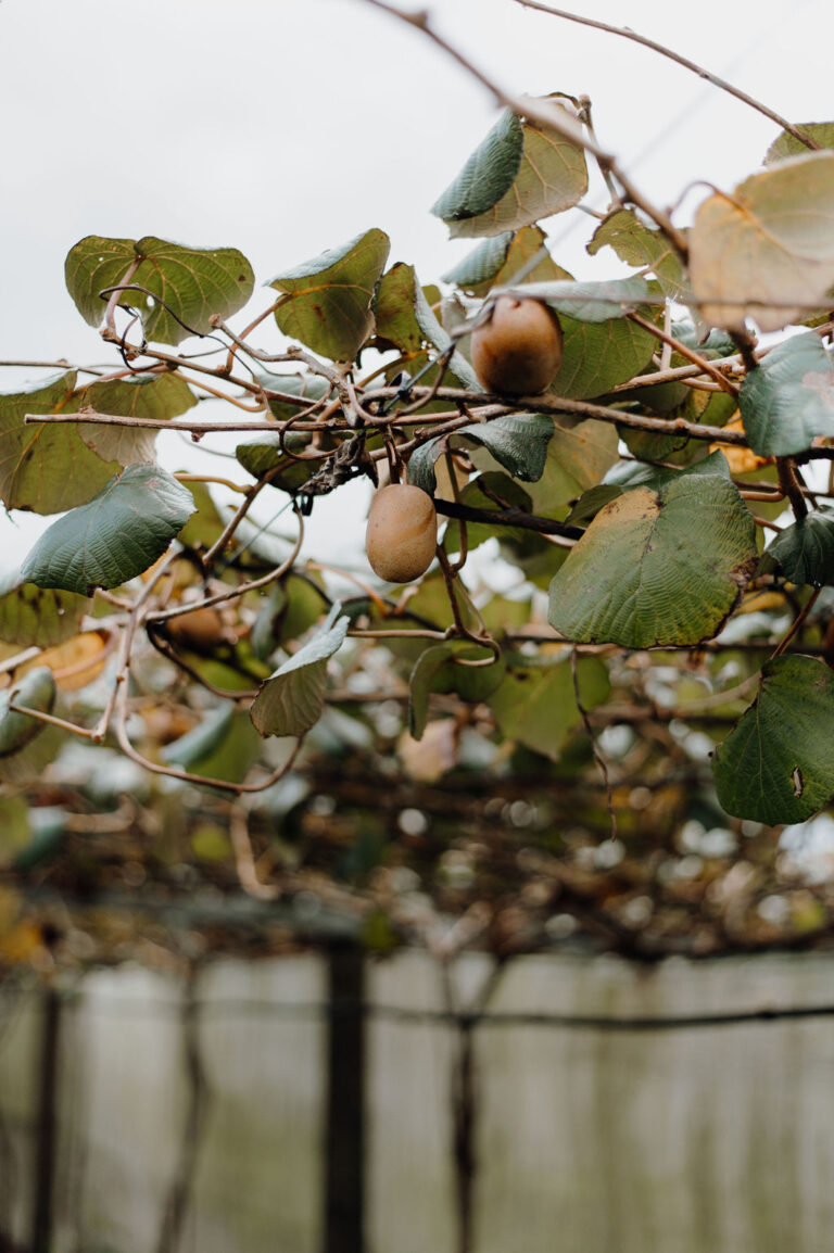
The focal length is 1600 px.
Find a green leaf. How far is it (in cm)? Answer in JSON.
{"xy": [656, 566], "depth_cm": 90.7}
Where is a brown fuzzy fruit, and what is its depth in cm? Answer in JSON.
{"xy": [517, 347], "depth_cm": 82.4}
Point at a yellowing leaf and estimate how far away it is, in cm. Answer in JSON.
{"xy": [528, 187], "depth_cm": 94.1}
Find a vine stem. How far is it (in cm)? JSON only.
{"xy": [594, 743], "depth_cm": 115.2}
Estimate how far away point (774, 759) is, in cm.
98.9
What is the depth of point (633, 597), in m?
0.90
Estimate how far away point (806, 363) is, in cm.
85.2
